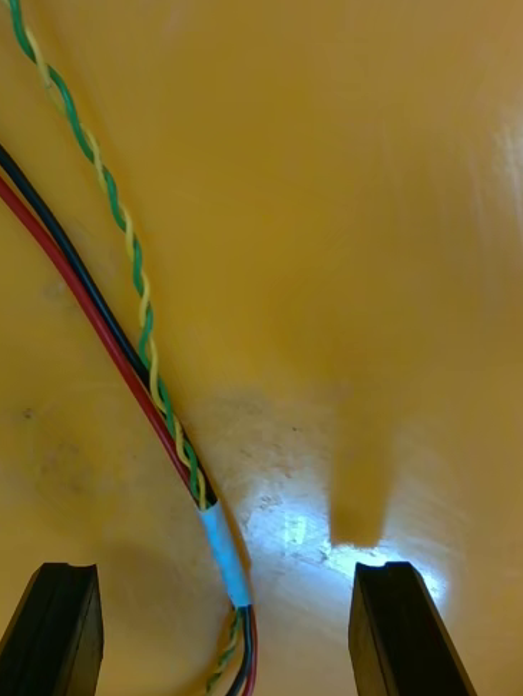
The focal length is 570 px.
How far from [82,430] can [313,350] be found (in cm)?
4.4

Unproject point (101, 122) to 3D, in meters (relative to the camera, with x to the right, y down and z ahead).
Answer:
(-0.023, -0.033, 0.079)

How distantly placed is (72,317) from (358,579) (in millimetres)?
66

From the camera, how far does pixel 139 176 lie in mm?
82

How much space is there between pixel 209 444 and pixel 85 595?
1.27 inches

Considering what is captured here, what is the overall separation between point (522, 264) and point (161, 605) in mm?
98

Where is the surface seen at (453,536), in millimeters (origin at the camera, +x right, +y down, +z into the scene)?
(38, 37, 117)

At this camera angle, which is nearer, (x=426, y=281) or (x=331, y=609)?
(x=426, y=281)

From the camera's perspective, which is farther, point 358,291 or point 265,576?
point 265,576

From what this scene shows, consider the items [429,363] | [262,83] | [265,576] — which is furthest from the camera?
[265,576]

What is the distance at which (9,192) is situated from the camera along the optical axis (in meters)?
0.082

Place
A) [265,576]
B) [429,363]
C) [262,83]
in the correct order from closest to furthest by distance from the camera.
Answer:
1. [262,83]
2. [429,363]
3. [265,576]

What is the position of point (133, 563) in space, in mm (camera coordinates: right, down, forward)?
(-26, 44, 118)

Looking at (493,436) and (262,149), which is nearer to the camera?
(262,149)

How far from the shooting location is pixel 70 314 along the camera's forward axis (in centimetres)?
9.2

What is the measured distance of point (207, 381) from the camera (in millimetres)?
99

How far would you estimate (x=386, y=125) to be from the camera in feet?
0.264

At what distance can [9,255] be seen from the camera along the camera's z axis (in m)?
0.087

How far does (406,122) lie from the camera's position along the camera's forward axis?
0.264 ft

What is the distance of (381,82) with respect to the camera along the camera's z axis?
0.078 m

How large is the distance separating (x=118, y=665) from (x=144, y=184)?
0.361ft

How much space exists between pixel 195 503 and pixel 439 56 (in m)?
0.086

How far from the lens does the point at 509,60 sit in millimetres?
77
